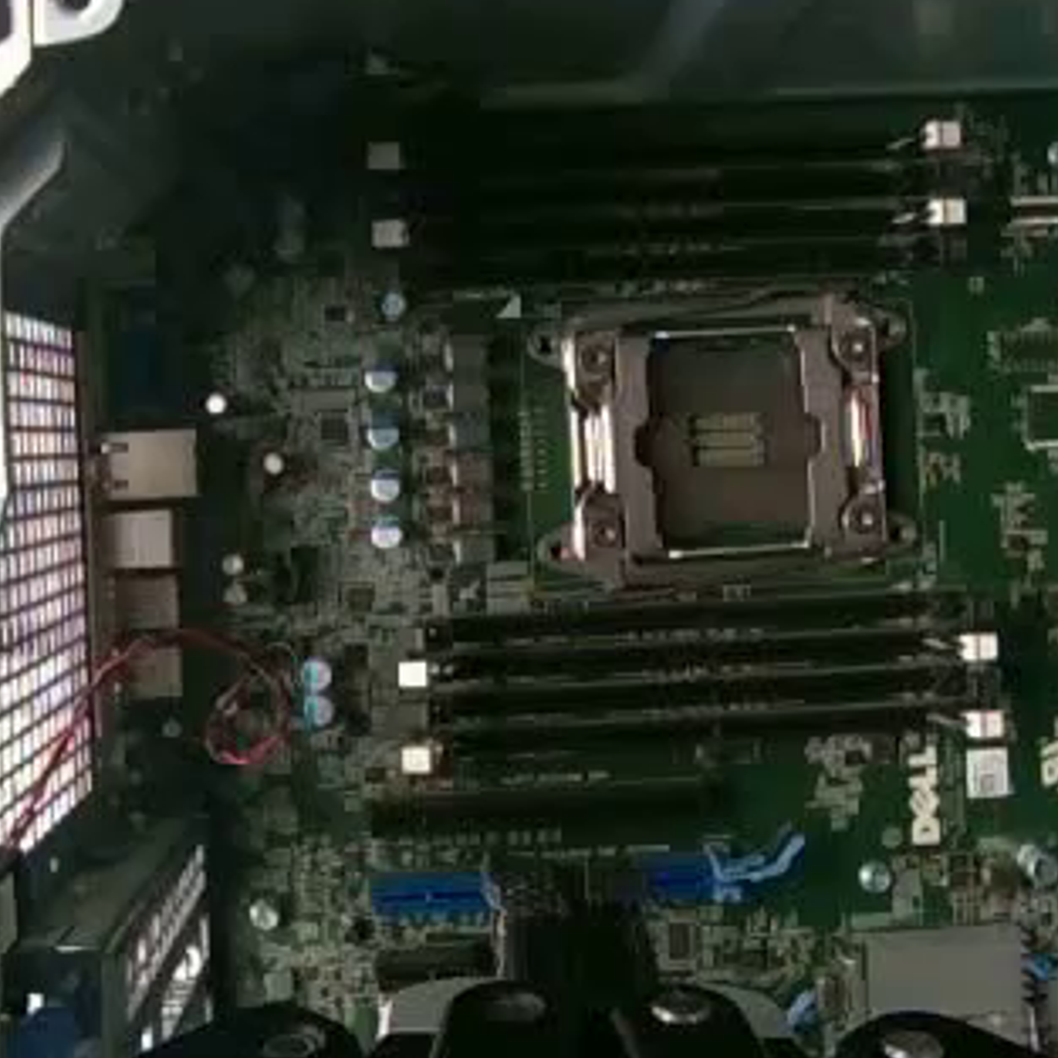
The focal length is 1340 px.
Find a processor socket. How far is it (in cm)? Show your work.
Location: (728, 427)
Endpoints: (576, 455), (875, 426)
Apparent size = sqrt((875 - 576)^2 + (455 - 426)^2) = 300 px
Actual size ≈ 8.2 cm
Distance = focal length * actual size / apparent size = 1340 * 8.2 / 300 = 36.6 cm
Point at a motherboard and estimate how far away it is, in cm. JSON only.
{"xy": [654, 451], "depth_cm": 36.4}
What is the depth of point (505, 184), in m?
0.36
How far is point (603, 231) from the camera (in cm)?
36.6
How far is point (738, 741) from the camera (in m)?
0.36
